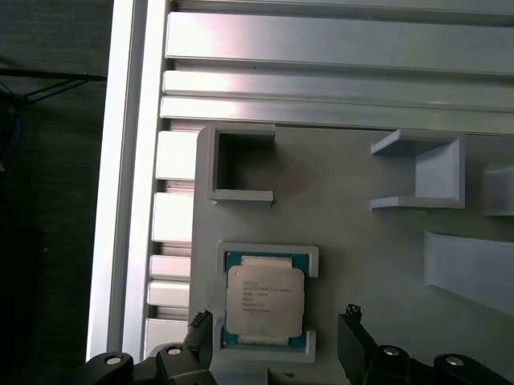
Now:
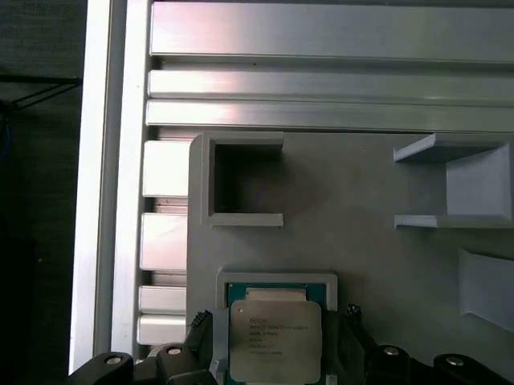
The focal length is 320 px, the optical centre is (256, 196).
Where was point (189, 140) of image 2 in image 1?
[197, 131]
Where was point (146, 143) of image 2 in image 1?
[160, 133]
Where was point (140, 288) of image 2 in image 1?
[151, 257]
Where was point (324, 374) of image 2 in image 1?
[305, 330]
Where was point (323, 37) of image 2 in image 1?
[314, 46]
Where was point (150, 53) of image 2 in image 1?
[165, 56]
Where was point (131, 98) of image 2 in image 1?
[148, 94]
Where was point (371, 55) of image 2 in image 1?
[355, 63]
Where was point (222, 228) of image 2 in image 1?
[223, 207]
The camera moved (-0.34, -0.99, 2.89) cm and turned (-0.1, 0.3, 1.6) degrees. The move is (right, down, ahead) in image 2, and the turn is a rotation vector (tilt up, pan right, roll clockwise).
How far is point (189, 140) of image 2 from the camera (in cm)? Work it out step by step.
In image 1: (197, 131)
Lens distortion: small
Without the rotation = (197, 131) rotated by (0.1, -0.3, -1.6) degrees = (193, 132)
Parallax in y = 132 - 140 = -8 px, too small to triangulate
Estimated depth ≈ 17.6 cm
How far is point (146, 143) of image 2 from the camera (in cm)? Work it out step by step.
In image 1: (160, 133)
Lens distortion: small
Without the rotation = (160, 133) rotated by (0.1, -0.3, -1.6) degrees = (156, 135)
Parallax in x = 156 - 146 = 10 px
Pixels from centre = 156 - 256 = -100 px
Depth = (focal length * move right - pixels from centre * move ahead) / parallax = (320 * (-0.34) - (-100) * 2.89) / 10 = (-108.8 - (-289)) / 10 = 180.2 / 10 = 18.0 cm
